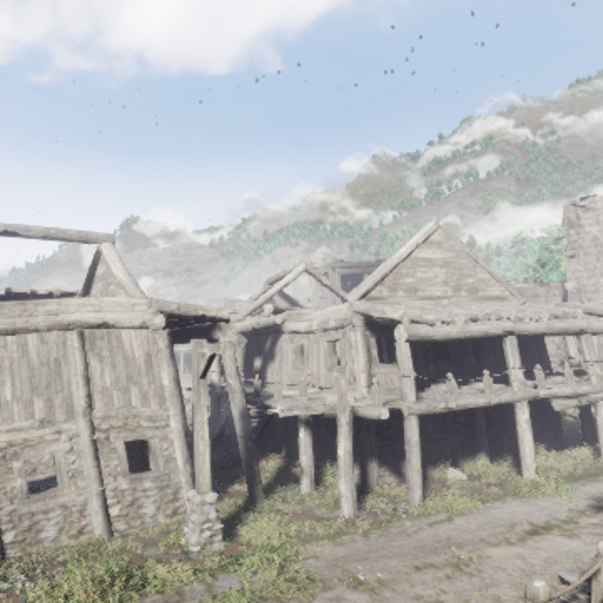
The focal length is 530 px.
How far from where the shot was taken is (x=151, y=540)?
1240 centimetres

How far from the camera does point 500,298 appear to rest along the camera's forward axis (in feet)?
74.2

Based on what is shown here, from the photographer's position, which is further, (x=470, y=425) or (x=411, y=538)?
(x=470, y=425)

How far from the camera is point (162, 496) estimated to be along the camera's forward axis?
13528 mm

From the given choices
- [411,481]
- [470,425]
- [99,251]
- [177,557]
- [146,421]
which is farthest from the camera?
[470,425]

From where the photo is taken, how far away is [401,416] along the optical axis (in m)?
18.7

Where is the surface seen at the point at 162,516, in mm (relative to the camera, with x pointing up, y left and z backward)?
(-5648, 3647, -13429)

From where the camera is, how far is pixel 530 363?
74.6ft

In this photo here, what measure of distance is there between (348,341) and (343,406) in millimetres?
4068

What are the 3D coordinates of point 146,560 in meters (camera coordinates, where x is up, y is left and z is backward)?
(-5.54, 3.33, -10.90)

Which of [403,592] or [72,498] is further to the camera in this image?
[72,498]

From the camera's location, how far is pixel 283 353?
72.5ft

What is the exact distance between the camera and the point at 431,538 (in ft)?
41.7

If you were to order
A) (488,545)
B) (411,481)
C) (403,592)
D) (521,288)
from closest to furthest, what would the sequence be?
1. (403,592)
2. (488,545)
3. (411,481)
4. (521,288)

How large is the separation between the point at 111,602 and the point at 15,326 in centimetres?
659

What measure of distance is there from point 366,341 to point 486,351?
5991mm

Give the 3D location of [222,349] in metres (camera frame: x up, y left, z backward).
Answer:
(-1.07, 1.73, -11.27)

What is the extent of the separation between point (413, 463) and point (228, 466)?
7.05 m

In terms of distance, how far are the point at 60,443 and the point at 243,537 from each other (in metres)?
4.89

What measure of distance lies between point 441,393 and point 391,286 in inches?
168

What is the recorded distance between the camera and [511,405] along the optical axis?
21.9 meters

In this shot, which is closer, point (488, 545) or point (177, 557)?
point (177, 557)

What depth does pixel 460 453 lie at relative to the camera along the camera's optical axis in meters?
19.4
